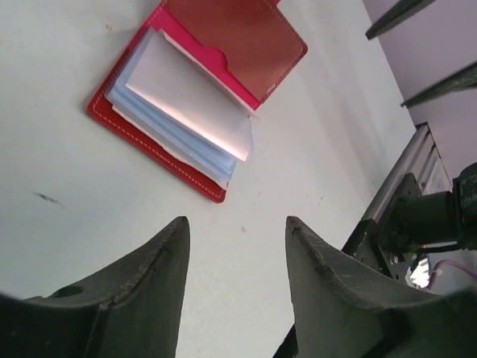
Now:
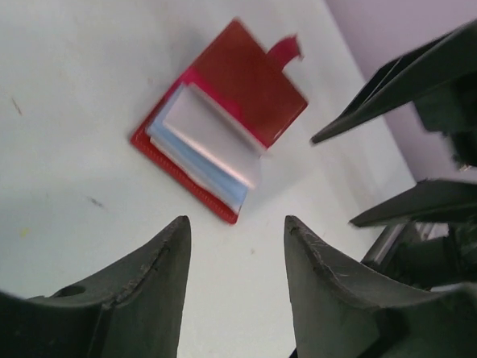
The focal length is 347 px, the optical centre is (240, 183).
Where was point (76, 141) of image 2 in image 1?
[12, 118]
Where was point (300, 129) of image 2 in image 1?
[294, 77]
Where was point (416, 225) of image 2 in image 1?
[415, 174]
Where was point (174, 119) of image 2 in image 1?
[141, 79]
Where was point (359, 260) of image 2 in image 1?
[357, 222]
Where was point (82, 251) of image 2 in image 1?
[33, 262]
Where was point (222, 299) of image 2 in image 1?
[211, 290]
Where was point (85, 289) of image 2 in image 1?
on the gripper
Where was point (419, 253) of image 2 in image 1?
[419, 210]
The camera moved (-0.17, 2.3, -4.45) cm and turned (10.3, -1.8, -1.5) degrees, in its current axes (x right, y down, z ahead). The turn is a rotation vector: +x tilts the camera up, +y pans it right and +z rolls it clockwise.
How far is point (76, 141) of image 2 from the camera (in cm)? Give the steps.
Match in image 1: (12, 118)
Lens distortion: small
Corrected for the turn = (12, 118) rotated by (-10.3, 1.8, 1.5) degrees = (32, 176)
Parallax in x = 32 - 76 = -44 px
Pixels from centre = 32 - 240 = -208 px
Depth = (focal length * move right - pixels from centre * move ahead) / parallax = (347 * (-0.17) - (-208) * (-4.45)) / (-44) = (-58.99 - 925.6) / (-44) = -984.59 / (-44) = 22.4 cm
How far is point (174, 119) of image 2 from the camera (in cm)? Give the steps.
Match in image 1: (141, 79)
Lens distortion: small
Corrected for the turn = (141, 79) rotated by (-10.3, 1.8, 1.5) degrees = (158, 142)
Parallax in y = 142 - 119 = 23 px
Pixels from centre = 142 - 183 = -41 px
Depth = (focal length * move down - pixels from centre * move ahead) / parallax = (347 * 2.3 - (-41) * (-4.45)) / 23 = (798.1 - 182.45) / 23 = 615.65 / 23 = 26.8 cm
